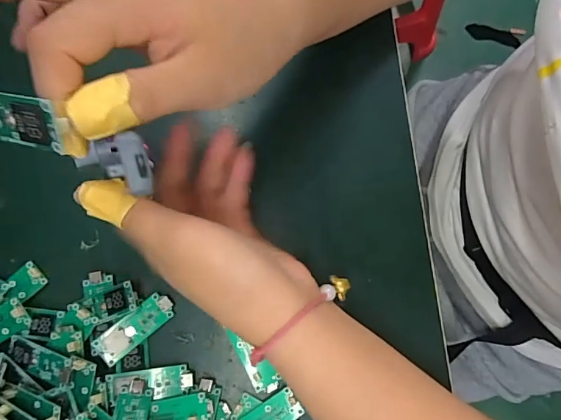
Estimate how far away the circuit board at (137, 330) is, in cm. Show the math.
Edges: (98, 357), (170, 299)
Real size ≈ 5.7 cm
Apparent size = √((170 − 98)² + (357 − 299)²) = 92 px
Focal length ≈ 440 px
Depth = focal length × real size / apparent size = 440 × 5.7 / 92 = 27.3 cm
